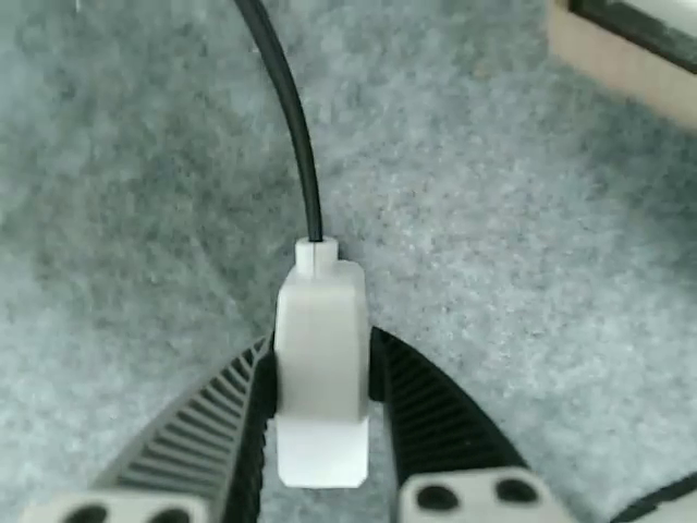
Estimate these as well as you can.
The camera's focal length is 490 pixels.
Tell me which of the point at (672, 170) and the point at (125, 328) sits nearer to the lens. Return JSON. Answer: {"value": "point at (672, 170)"}
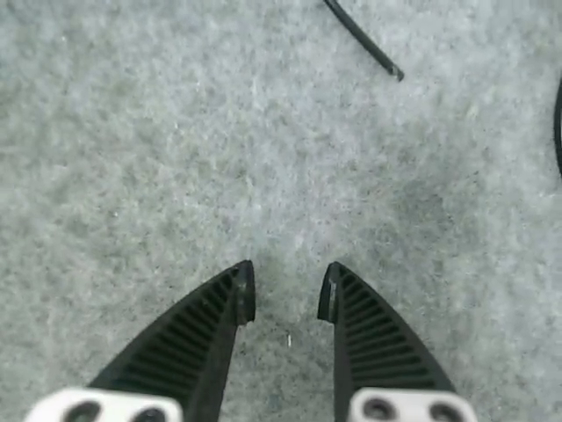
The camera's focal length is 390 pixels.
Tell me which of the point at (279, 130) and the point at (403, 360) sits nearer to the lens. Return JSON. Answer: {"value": "point at (403, 360)"}
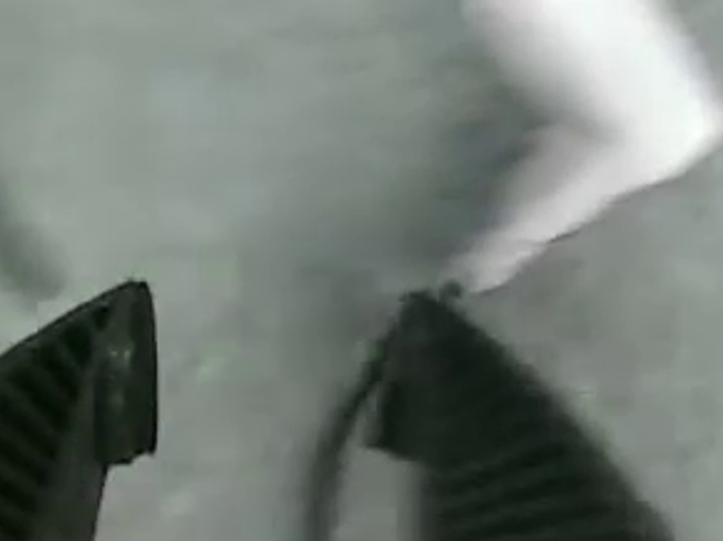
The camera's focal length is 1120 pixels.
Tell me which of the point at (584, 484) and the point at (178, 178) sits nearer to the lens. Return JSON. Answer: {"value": "point at (584, 484)"}
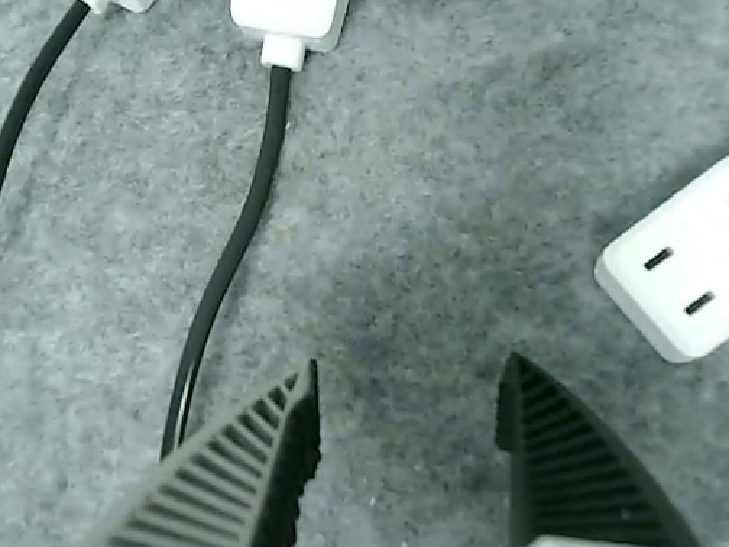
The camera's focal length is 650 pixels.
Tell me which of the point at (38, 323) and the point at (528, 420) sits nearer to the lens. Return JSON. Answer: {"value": "point at (528, 420)"}
